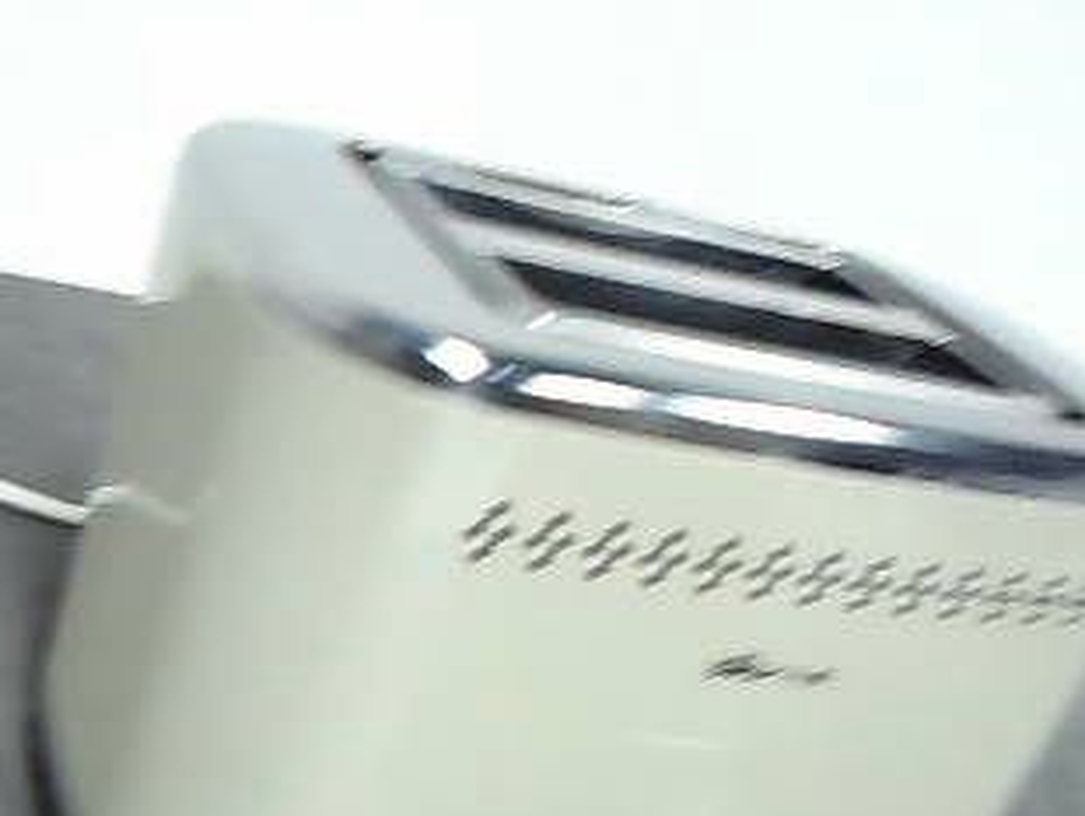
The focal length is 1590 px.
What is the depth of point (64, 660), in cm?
42.6
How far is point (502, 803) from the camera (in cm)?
34.9
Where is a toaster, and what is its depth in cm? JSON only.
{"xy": [624, 576], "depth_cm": 32.1}
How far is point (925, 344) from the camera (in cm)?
40.7
